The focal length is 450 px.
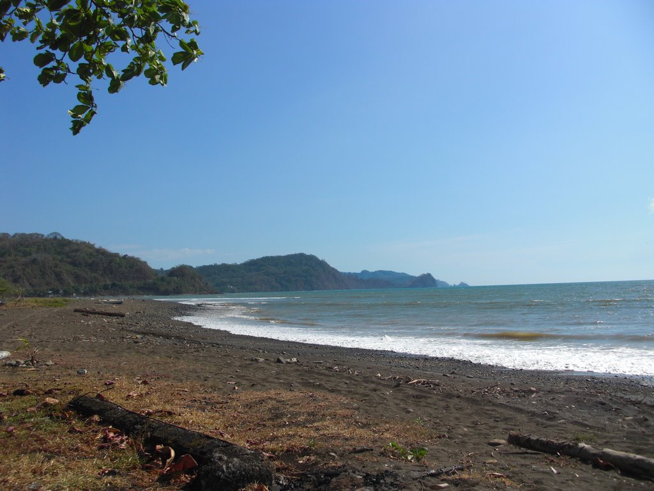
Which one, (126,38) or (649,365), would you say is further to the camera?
(649,365)

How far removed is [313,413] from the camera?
532cm

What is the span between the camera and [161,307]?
132 feet

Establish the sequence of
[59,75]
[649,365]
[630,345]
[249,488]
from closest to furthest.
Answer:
[249,488] < [59,75] < [649,365] < [630,345]

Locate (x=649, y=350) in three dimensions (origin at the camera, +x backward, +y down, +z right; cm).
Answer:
(-1216, 285, 876)

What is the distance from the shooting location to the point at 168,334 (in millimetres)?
16391

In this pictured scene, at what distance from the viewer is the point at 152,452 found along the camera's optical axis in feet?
11.2

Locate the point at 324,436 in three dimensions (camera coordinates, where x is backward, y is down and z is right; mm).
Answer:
(-4344, 1853, -28)

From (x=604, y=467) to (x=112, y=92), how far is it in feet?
16.5

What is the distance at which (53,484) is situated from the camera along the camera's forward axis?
111 inches

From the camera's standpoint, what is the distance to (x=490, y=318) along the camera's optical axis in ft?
80.9

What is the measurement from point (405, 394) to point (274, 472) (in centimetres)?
449

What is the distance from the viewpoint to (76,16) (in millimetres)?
3203

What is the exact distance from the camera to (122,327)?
17.8 m

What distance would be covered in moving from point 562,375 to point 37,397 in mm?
9305

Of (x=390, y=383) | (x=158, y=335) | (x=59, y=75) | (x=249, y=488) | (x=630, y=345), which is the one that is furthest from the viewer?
(x=158, y=335)

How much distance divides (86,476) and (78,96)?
2742 mm

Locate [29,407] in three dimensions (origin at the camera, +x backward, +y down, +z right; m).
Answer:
(-4.40, 1.59, -2.92)

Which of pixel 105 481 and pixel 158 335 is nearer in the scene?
pixel 105 481

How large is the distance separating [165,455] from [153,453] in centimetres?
14

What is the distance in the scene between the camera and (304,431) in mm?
4496

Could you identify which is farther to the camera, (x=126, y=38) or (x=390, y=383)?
(x=390, y=383)

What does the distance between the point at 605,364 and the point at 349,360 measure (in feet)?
19.7
